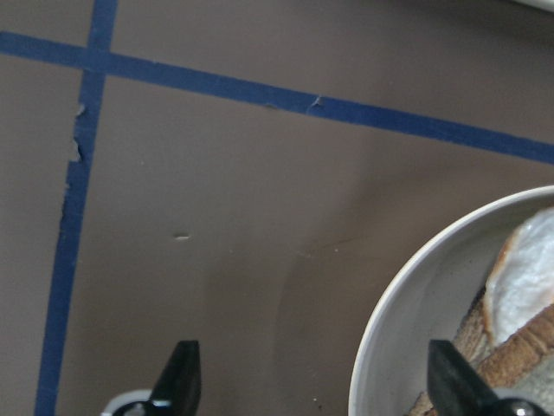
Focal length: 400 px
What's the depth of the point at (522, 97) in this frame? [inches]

7.7

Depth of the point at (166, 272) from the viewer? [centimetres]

19.2

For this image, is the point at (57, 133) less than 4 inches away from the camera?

No

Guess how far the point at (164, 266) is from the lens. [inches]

7.6

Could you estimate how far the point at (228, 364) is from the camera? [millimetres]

201

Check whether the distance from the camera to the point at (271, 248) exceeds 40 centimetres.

No

